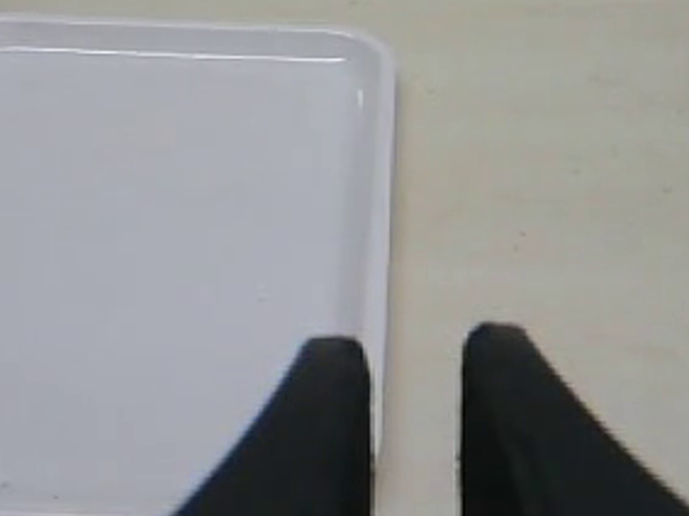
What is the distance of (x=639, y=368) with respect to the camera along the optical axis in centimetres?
38.2

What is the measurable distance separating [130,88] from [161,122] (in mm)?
31

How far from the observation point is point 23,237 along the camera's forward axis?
0.430 metres

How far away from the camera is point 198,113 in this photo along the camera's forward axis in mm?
491

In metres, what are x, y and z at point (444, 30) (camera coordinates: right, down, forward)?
(0.046, -0.105, 0.543)

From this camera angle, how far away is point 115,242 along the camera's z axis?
1.405 ft

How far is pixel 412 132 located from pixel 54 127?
14.4cm

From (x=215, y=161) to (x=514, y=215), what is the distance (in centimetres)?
11.8

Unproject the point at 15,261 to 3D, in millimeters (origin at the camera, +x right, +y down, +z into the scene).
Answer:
(-113, 1, 420)

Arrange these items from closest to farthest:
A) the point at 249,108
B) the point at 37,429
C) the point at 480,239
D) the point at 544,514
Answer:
the point at 544,514 → the point at 37,429 → the point at 480,239 → the point at 249,108

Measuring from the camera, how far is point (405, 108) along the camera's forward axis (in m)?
0.494

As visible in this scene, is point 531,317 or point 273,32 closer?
point 531,317

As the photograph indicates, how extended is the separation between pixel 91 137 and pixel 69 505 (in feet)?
0.584

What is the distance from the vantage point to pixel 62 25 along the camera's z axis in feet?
1.734

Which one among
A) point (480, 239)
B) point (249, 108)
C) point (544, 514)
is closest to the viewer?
point (544, 514)

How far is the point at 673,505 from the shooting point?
0.278ft

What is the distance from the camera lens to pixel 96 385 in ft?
1.239

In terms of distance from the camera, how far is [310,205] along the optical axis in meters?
0.445

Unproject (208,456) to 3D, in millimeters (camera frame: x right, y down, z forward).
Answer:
(-40, 57, 358)

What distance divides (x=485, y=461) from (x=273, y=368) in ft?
0.932

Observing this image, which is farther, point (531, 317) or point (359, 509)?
point (531, 317)
